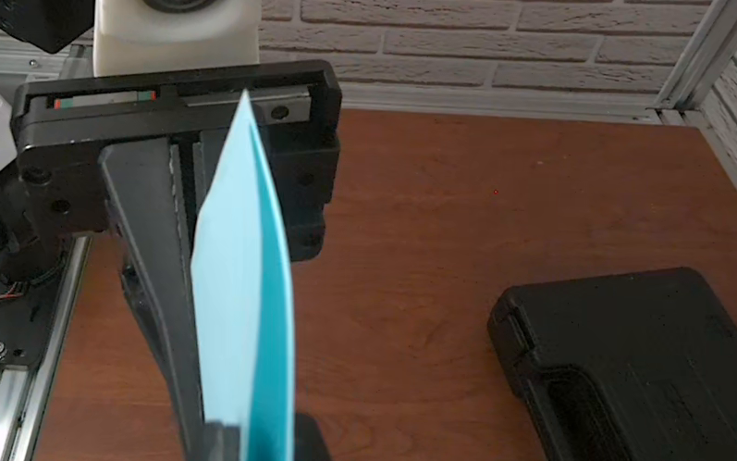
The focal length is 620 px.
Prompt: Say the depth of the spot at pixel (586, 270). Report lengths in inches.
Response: Around 27.2 inches.

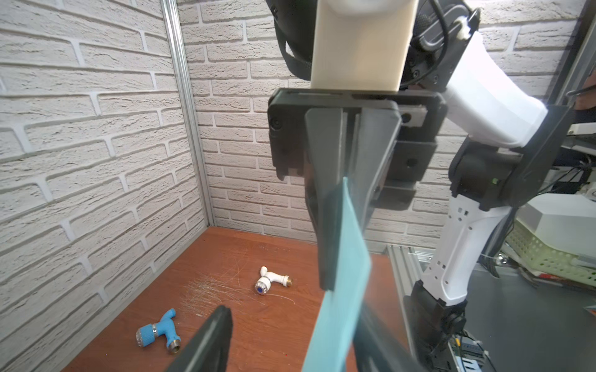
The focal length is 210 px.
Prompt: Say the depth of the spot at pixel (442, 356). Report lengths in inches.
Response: Around 17.0 inches.

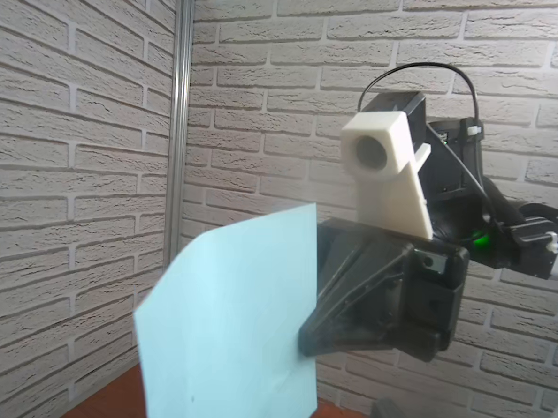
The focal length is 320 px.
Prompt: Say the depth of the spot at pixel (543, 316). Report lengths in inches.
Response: Around 23.4 inches.

